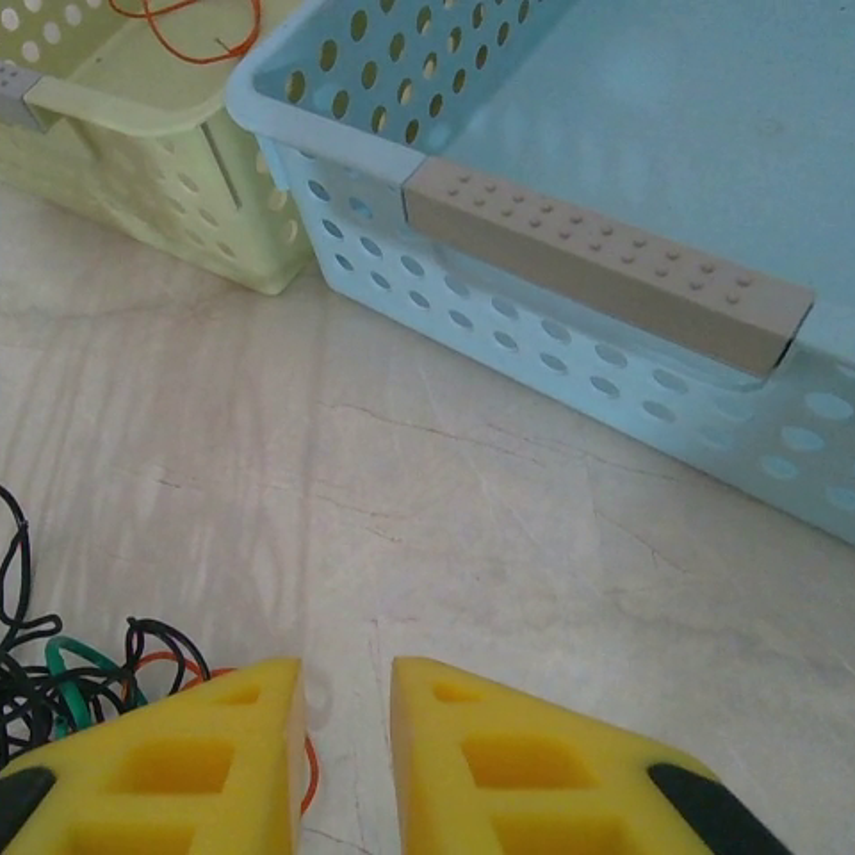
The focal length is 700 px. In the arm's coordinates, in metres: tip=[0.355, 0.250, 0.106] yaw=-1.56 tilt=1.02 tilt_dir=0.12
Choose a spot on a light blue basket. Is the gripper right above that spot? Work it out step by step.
Light blue basket: at (741, 129)
Where the gripper would land: (414, 769)
Error right in the image ≈ 0.129 m
Error up in the image ≈ 0.197 m
Image right, in the arm's axes = (cos(yaw), sin(yaw)) = (cos(-1.56), sin(-1.56)) = (0.011, -1.000)
Image up, in the arm's axes = (-sin(yaw), cos(yaw)) = (1.000, 0.011)
Move = error right × image right + error up × image up = 0.129 × (0.011, -1.000) + 0.197 × (1.000, 0.011) = (0.198, -0.127) m
Target = tip + move = (0.355, 0.250) + (0.198, -0.127) = (0.553, 0.123) m
Distance to move = √(0.198² + (-0.127)²) = 0.235 m
Lined up (within 0.02 m)? 0.235 ≥ 0.02, so no
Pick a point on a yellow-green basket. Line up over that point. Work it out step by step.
Yellow-green basket: at (65, 97)
Where the gripper would land: (414, 769)
Error right in the image ≈ -0.078 m
Error up in the image ≈ 0.164 m
Image right, in the arm's axes = (cos(yaw), sin(yaw)) = (cos(-1.56), sin(-1.56)) = (0.011, -1.000)
Image up, in the arm's axes = (-sin(yaw), cos(yaw)) = (1.000, 0.011)
Move = error right × image right + error up × image up = -0.078 × (0.011, -1.000) + 0.164 × (1.000, 0.011) = (0.163, 0.080) m
Target = tip + move = (0.355, 0.250) + (0.163, 0.080) = (0.518, 0.330) m
Distance to move = √(0.163² + 0.080²) = 0.182 m
Already lined up (within 0.02 m)? 0.182 ≥ 0.02, so no
